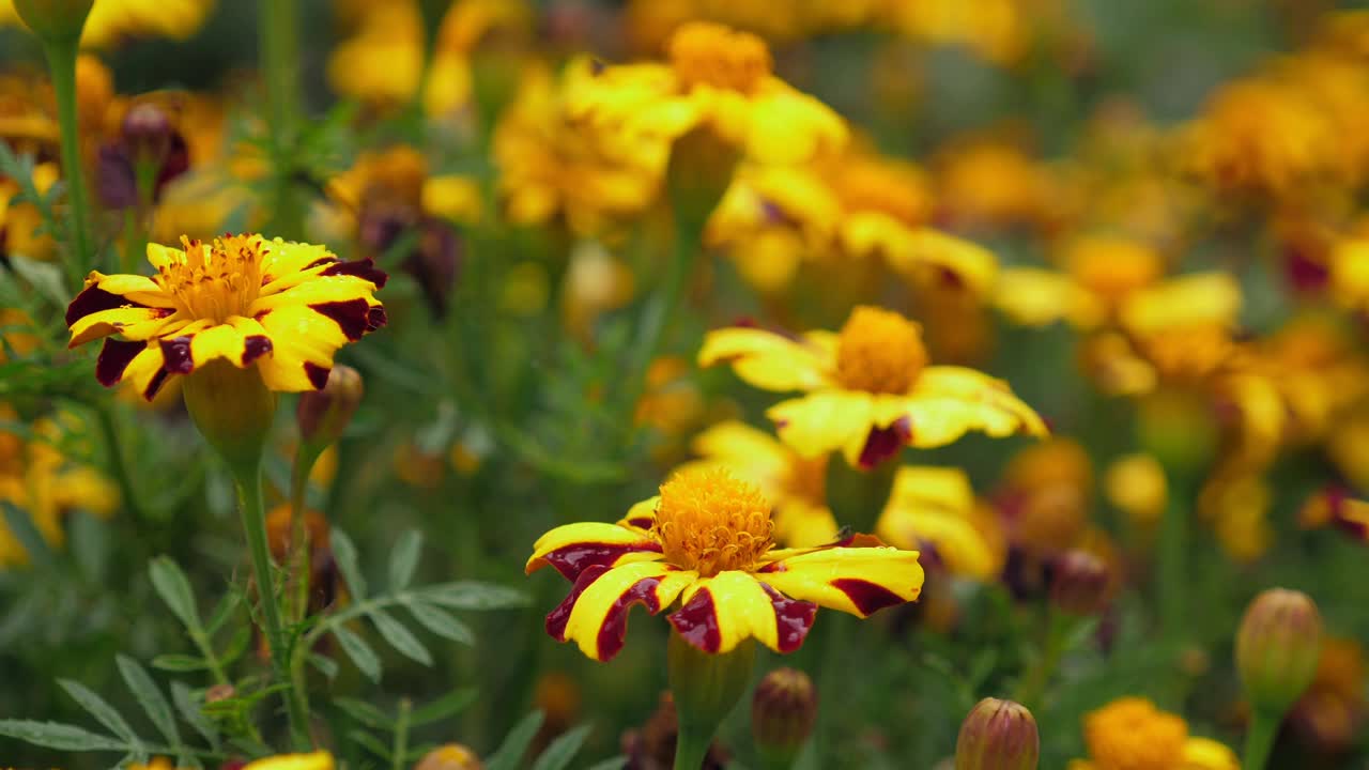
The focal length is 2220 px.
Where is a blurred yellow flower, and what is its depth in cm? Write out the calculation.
Position in the image: (868, 388)
Endpoints: (698, 355), (1044, 424)
Size in pixels = sqrt((1044 - 698)^2 + (424 - 355)^2) = 353 px
Actual size: about 4.7 cm
Distance from the camera = focal length * actual size / size in pixels = 2220 * 4.7 / 353 = 29.6 cm
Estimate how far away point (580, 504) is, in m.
0.358
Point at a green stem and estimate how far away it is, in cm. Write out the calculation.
Position in the image: (270, 603)
Endpoints: (237, 468), (303, 749)
Size in pixels = sqrt((303 - 237)^2 + (749 - 468)^2) = 289 px
Actual size: about 3.2 cm
Distance from the camera = focal length * actual size / size in pixels = 2220 * 3.2 / 289 = 24.6 cm
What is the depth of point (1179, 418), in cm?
34.9
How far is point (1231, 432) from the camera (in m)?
0.362
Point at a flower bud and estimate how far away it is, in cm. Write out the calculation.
Position in the image: (1277, 648)
Endpoints: (1267, 712), (1287, 590)
Size in pixels = sqrt((1287 - 1267)^2 + (712 - 590)^2) = 124 px
Actual size: about 1.6 cm
Distance from the camera = focal length * actual size / size in pixels = 2220 * 1.6 / 124 = 28.6 cm
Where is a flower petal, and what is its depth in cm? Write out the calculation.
Position in the image: (849, 579)
Endpoints: (756, 575), (922, 579)
Size in pixels = sqrt((922 - 756)^2 + (579 - 575)^2) = 166 px
Actual size: about 1.8 cm
Distance from the camera = focal length * actual size / size in pixels = 2220 * 1.8 / 166 = 24.1 cm
